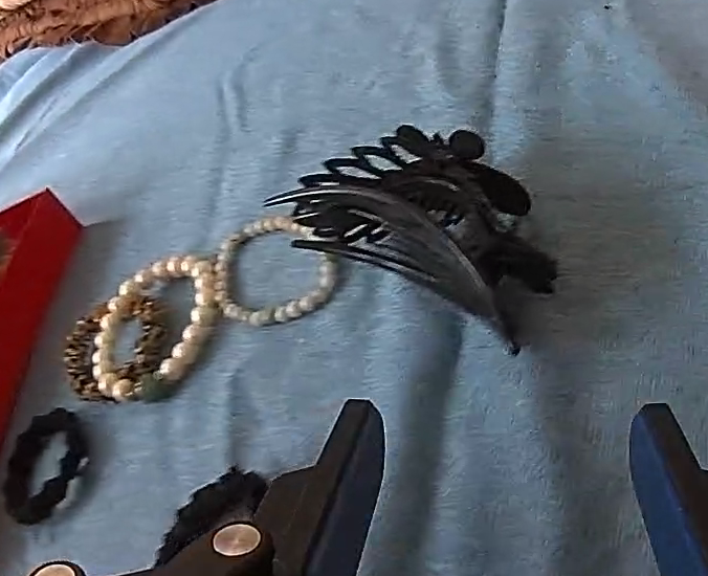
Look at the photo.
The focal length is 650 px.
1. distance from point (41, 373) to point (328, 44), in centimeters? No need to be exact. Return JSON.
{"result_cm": 24}
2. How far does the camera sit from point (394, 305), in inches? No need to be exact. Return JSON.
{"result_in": 9}
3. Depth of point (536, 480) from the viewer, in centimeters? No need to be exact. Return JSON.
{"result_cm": 16}
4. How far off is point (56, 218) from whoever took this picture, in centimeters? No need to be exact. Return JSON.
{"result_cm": 36}
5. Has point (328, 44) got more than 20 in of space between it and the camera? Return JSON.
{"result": false}
